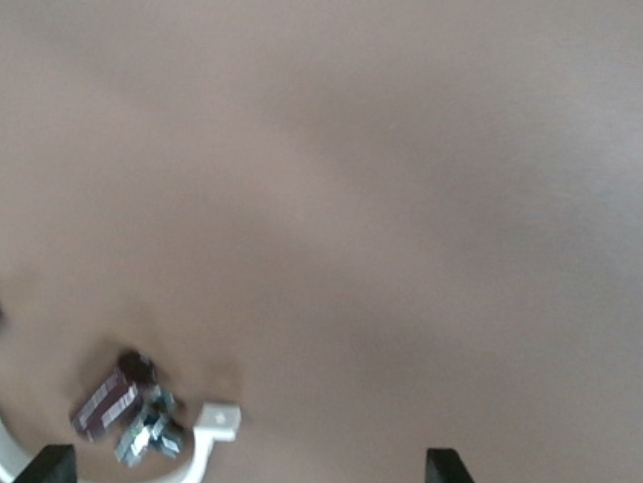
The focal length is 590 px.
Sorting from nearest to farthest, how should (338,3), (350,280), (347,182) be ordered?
(338,3), (347,182), (350,280)

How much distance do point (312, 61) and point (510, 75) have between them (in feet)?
0.328

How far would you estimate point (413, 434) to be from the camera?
0.400 metres

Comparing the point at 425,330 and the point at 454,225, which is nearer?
the point at 454,225

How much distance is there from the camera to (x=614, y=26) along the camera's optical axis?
29.4cm

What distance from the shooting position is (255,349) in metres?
0.373

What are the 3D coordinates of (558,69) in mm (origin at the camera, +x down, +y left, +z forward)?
(-85, -117, 303)

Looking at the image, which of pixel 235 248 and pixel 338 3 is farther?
pixel 235 248

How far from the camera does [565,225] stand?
1.105ft

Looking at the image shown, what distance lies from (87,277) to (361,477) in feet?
0.763

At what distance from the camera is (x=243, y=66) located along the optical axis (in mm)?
302

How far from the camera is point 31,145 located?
319 mm

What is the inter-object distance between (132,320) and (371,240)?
15.8 cm

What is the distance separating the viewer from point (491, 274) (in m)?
0.350

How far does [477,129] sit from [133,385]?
0.250 meters

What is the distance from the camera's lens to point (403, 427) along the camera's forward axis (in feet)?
1.301

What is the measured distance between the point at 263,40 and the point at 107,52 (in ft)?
0.265

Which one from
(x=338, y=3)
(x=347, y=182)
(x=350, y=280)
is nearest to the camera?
(x=338, y=3)

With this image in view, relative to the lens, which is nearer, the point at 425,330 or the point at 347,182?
the point at 347,182

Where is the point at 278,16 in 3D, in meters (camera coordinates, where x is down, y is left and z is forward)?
(-0.111, 0.021, 0.293)

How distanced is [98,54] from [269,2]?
3.63 inches

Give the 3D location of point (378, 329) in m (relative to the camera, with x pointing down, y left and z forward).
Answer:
(0.054, -0.034, 0.366)

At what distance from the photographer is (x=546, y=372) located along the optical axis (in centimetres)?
37.7
